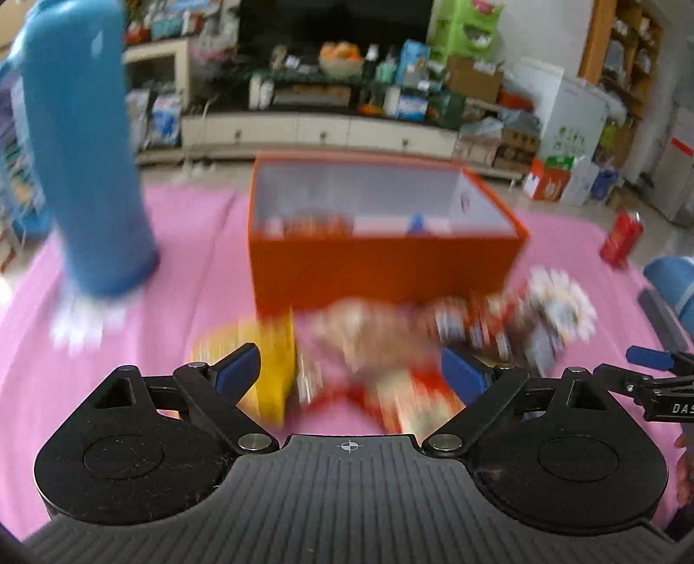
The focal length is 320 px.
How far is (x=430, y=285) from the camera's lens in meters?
0.308

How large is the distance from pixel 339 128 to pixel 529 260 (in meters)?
1.207

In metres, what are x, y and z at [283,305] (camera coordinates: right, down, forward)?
(-0.064, 0.030, 0.290)

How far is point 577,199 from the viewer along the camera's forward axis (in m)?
1.760

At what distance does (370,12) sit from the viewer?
1.238 m

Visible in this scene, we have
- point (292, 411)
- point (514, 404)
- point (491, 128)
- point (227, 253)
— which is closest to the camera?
point (514, 404)

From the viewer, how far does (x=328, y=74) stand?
1.320 meters

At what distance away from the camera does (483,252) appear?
293 mm

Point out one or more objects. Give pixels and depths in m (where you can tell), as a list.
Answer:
- red can (620, 239): 0.458 m
- silver snack bag (319, 226)
- orange box (382, 260): 0.274 m
- tall blue flask (83, 143)
- blue packet (417, 221)
- blue roll (672, 282)

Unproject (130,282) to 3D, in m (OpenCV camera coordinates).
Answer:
(-0.241, 0.010, 0.290)

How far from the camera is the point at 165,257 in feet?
1.146

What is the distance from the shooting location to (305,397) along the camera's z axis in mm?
232

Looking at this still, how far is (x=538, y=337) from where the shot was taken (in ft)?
0.896

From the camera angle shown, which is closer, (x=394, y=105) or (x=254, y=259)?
(x=254, y=259)

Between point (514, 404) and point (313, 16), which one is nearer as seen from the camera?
point (514, 404)

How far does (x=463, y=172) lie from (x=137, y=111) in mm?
1570

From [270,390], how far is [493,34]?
7.051 ft

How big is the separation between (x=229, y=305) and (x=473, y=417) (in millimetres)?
288
